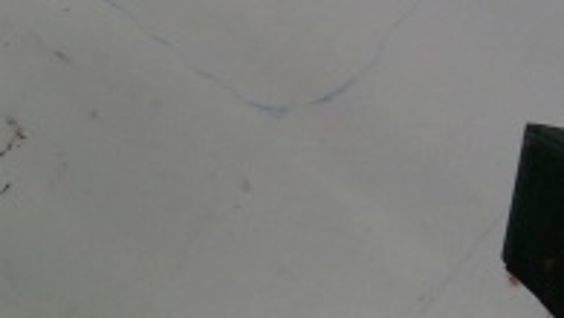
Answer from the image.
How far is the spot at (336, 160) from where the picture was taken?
22.1 centimetres
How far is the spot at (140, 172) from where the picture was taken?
21.3 centimetres
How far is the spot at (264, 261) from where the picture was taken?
22.5 centimetres
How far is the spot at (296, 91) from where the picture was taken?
21.5 centimetres
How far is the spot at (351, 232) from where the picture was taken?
22.7 centimetres
